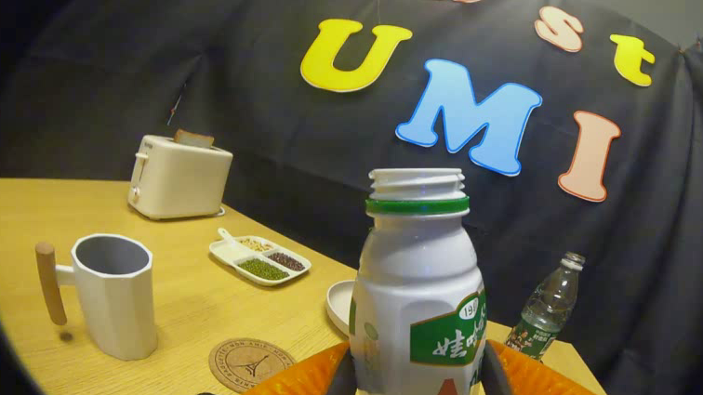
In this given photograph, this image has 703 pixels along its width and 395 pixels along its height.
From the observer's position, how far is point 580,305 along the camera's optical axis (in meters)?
0.659

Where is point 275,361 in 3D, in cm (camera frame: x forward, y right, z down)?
(26.2, -8.8, 18.3)

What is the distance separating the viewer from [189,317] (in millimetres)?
303

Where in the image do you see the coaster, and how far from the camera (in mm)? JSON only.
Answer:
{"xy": [250, 363], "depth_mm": 245}

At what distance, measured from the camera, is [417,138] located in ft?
2.754

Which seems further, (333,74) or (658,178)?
(333,74)

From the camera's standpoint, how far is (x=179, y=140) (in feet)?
2.196

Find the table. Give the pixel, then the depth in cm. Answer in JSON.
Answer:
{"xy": [194, 325], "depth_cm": 28.9}

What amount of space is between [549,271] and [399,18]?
1.090 metres

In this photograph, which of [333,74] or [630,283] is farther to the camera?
[333,74]

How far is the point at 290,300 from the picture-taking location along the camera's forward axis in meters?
0.431

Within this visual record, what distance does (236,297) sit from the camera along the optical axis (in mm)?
393

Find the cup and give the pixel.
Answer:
[115,307]

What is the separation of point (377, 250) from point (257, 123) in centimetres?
106.1

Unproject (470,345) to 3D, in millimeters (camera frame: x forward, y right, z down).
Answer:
(92, 40, 61)

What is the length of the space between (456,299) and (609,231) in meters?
0.889

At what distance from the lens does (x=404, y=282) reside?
0.095 metres

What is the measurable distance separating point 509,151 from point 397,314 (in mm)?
804

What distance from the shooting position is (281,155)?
99.3cm

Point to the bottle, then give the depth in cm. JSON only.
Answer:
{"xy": [417, 316], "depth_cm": 9.1}

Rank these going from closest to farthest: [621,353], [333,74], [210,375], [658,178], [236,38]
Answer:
[210,375]
[621,353]
[658,178]
[333,74]
[236,38]
